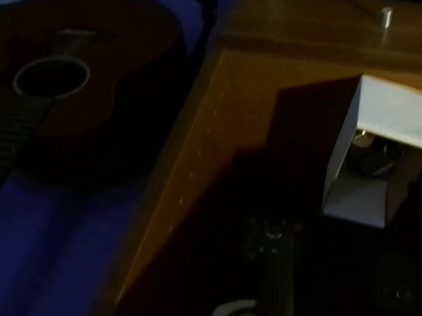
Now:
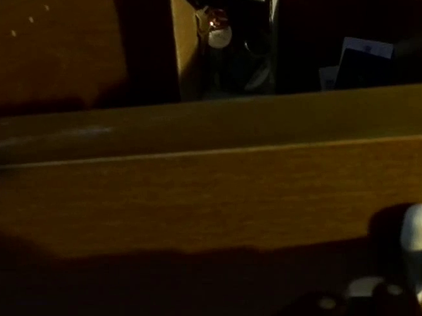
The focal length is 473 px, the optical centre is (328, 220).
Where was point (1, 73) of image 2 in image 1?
[197, 171]
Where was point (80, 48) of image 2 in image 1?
[235, 121]
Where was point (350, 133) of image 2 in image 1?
out of view
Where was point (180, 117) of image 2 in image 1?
out of view
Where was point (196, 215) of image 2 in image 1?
out of view
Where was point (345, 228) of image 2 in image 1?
out of view
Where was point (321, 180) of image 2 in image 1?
out of view
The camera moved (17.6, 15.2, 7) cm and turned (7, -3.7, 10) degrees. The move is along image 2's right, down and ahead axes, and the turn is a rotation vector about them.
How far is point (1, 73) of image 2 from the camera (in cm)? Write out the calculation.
Same point in image 1: (197, 171)
Lens distortion: small
Without the rotation = (197, 171) rotated by (-7, 3.7, -10) degrees = (228, 249)
Disparity in x = 228 - 1 = 227 px
Pixels from centre = 228 - 328 = -100 px
Depth = (focal length × move right - pixels from centre × move ahead) / disparity = (473 × 17.6 - (-100) × 7) / 227 = (8324.8 - (-700)) / 227 = 9024.8 / 227 = 39.8 cm
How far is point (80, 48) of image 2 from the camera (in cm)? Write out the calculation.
Same point in image 1: (235, 121)
Lens distortion: small
Without the rotation = (235, 121) rotated by (-7, 3.7, -10) degrees = (257, 195)
Disparity in x = 257 - 80 = 177 px
Pixels from centre = 257 - 328 = -71 px
Depth = (focal length × move right - pixels from centre × move ahead) / disparity = (473 × 17.6 - (-71) × 7) / 177 = (8324.8 - (-497)) / 177 = 8821.8 / 177 = 49.8 cm
